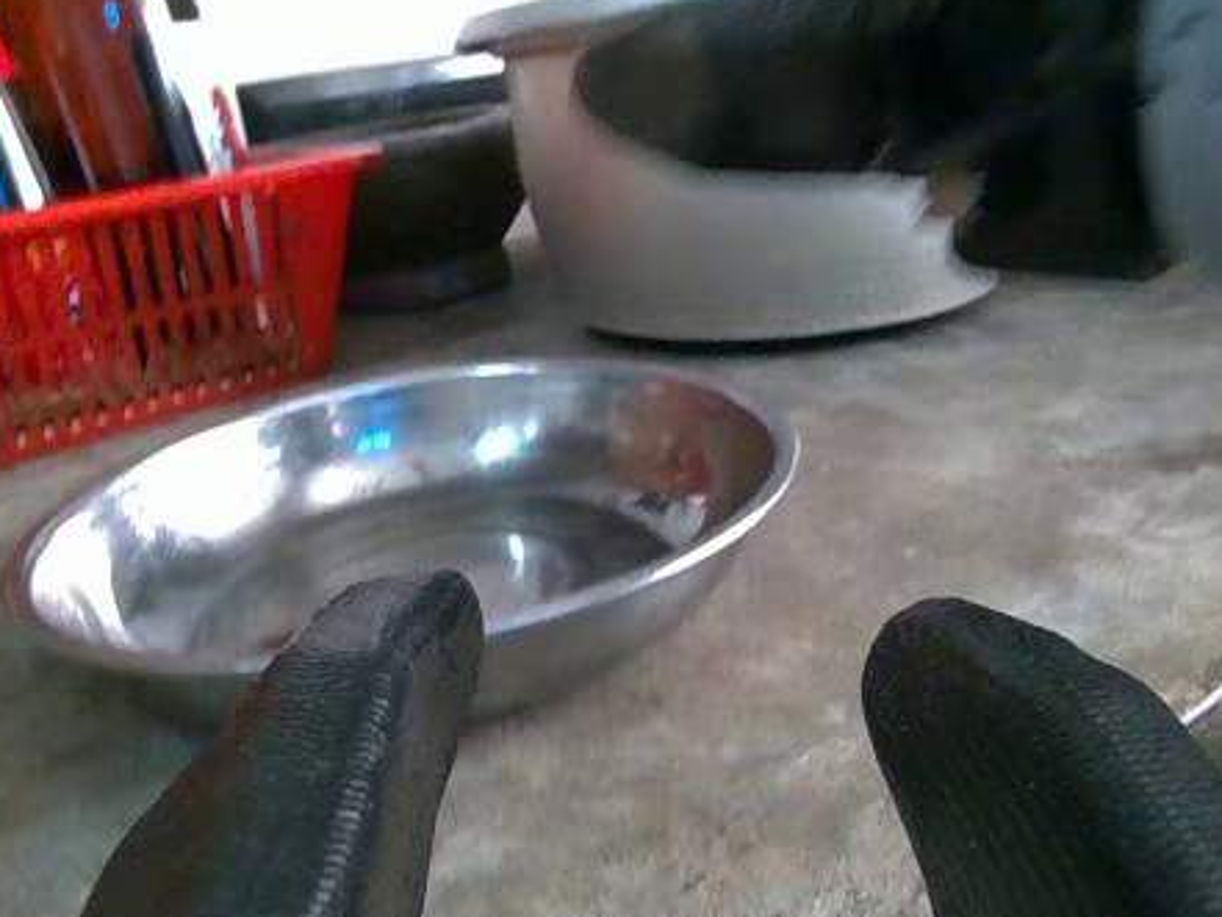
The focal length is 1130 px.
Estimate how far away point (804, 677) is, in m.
0.21
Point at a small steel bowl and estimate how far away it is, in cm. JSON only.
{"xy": [594, 494], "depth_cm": 28.0}
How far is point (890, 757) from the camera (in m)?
0.10
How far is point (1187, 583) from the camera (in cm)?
22.1
